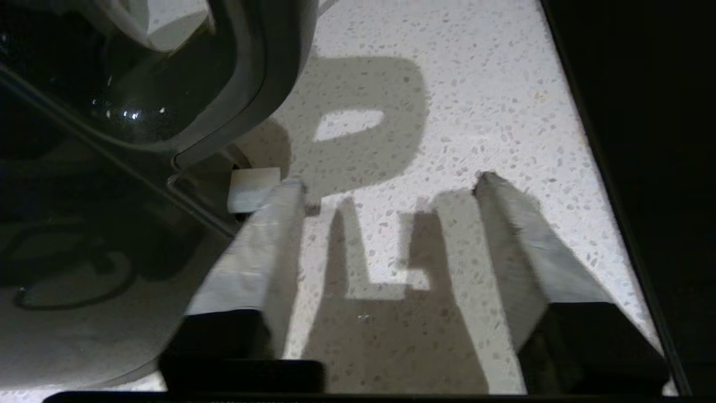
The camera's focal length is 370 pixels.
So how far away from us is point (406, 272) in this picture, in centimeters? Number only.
16.0
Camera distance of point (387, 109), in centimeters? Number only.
19.8
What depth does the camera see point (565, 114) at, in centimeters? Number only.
18.5
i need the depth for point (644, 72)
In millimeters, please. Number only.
188
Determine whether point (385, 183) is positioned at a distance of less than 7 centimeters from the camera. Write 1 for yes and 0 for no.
0
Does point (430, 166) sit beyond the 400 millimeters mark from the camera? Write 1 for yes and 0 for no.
0
